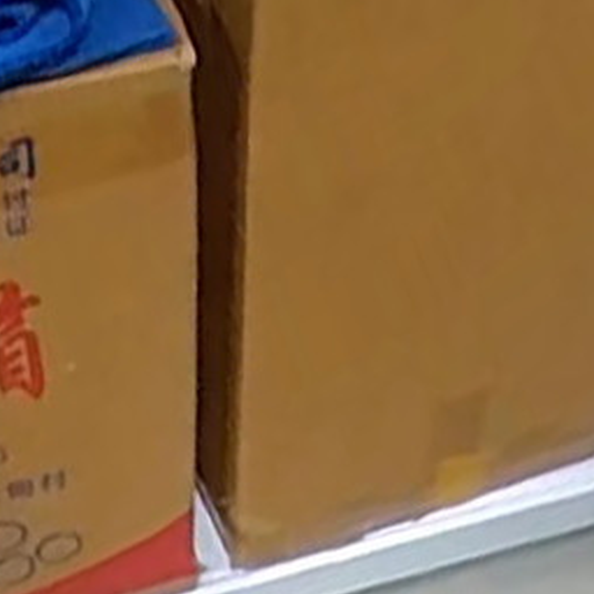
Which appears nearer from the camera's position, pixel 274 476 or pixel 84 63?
pixel 84 63

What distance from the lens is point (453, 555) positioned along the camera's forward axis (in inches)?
42.94

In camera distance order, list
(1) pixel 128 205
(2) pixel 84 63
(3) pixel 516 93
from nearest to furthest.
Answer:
(2) pixel 84 63 < (1) pixel 128 205 < (3) pixel 516 93

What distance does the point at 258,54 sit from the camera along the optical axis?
0.696 m

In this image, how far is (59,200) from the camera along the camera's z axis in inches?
27.55

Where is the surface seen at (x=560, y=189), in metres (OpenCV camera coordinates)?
(0.153, -0.064, 0.850)

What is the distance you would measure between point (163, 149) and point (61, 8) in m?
0.100

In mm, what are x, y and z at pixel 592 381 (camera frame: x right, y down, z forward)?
(199, 56, 1003)

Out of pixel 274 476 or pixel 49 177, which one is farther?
pixel 274 476

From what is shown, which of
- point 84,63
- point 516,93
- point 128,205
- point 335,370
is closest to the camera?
point 84,63

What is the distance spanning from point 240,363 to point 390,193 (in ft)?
0.471

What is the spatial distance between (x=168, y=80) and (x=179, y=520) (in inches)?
14.53

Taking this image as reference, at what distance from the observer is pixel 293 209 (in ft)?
2.597

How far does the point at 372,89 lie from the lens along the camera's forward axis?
2.466 feet

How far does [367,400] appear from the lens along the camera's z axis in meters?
0.934

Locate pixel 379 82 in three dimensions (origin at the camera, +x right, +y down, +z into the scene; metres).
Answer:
(0.043, -0.112, 0.750)

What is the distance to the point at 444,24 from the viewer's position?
73.9cm

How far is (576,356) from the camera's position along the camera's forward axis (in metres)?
0.973

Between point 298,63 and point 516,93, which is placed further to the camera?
point 516,93

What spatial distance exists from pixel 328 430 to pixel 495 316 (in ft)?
0.428

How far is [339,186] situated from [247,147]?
0.240ft

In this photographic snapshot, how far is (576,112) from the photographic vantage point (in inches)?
32.16

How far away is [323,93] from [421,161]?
0.286 ft
